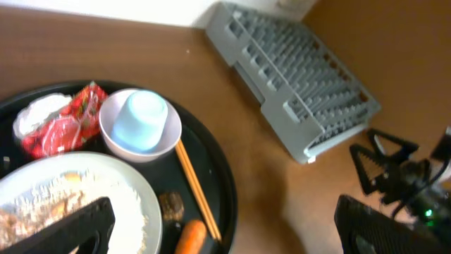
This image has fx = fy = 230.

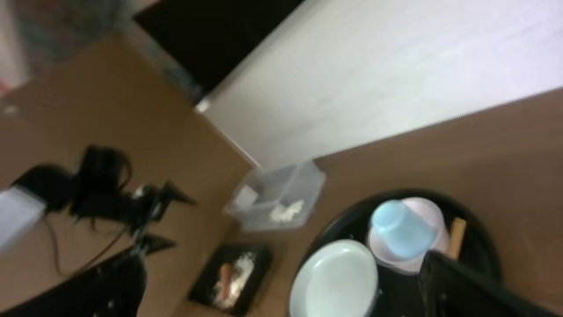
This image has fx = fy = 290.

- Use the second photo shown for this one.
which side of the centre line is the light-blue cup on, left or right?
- right
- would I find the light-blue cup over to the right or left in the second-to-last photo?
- left
